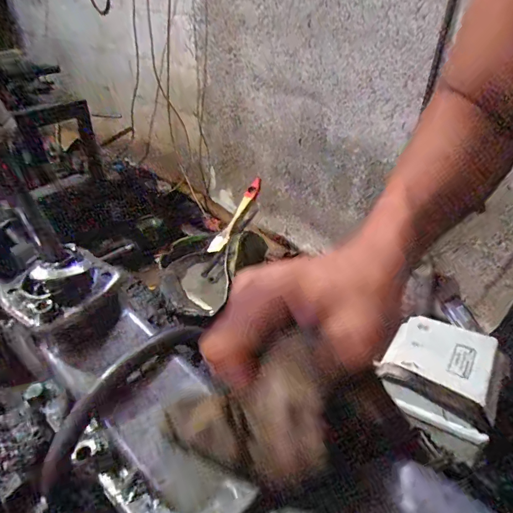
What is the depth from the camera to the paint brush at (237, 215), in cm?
58.4
